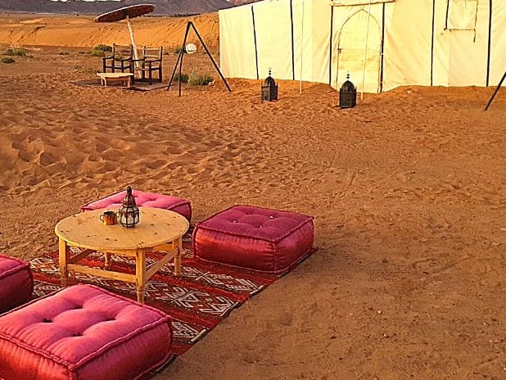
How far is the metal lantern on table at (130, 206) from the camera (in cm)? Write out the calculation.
Endpoints: (127, 186), (130, 228)
True size ≈ 31.7 cm
Size in pixels = √((130 − 127)² + (228 − 186)²) = 42 px
Focal length ≈ 650 px
Distance = focal length × true size ÷ size in pixels = 650 × 31.7 ÷ 42 = 490.6 cm
